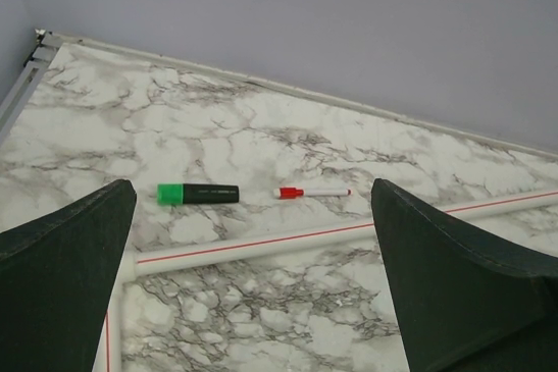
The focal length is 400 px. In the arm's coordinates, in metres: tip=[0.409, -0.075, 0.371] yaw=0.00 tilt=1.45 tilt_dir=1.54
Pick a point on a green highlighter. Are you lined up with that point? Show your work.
Green highlighter: at (187, 194)
Spot straight below the gripper: (197, 324)
Offset right in the picture ≈ -0.027 m
Offset up in the picture ≈ 0.149 m
Picture right, in the arm's axes = (cos(yaw), sin(yaw)) = (cos(0.00), sin(0.00)) = (1.000, 0.000)
Picture up, in the arm's axes = (-sin(yaw), cos(yaw)) = (0.000, 1.000)
Move = offset right × picture right + offset up × picture up = -0.027 × (1.000, 0.000) + 0.149 × (0.000, 1.000) = (-0.027, 0.149) m
Goal = tip + move = (0.409, -0.075) + (-0.027, 0.149) = (0.382, 0.074) m
Length of the move = √((-0.027)² + 0.149²) = 0.151 m
Lined up (within 0.02 m)? 0.151 ≥ 0.02, so no
